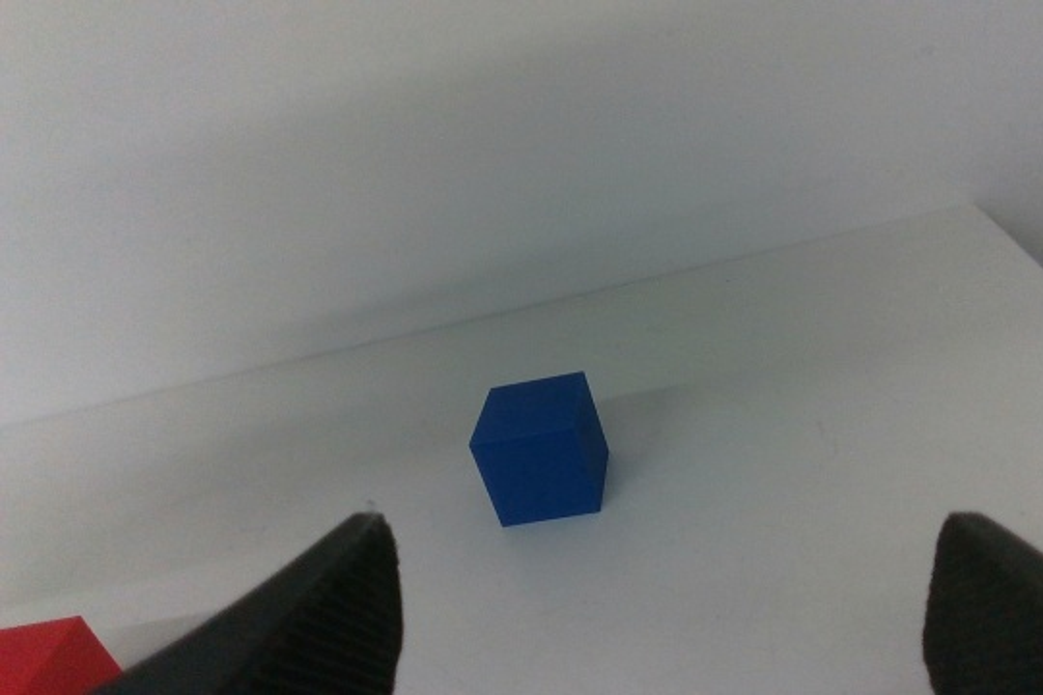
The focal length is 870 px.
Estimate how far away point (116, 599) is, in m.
0.450
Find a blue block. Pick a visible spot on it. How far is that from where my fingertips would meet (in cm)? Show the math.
Where the fingertips would meet: pixel (667, 578), depth ~ 11.9 cm
Blue block: pixel (537, 446), depth ~ 39.9 cm
Forward = object depth - fingertip depth = 39.9 - 11.9 = 28.0 cm
Right of the fingertips ~ -4.3 cm
Down from the fingertips ~ 1.5 cm
Straight-line distance = sqrt(forward**2 + right**2 + down**2) = sqrt(28.0**2 + (-4.3)**2 + 1.5**2) = 28.4 cm
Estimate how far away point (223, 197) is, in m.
0.628
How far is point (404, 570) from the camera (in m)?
0.419
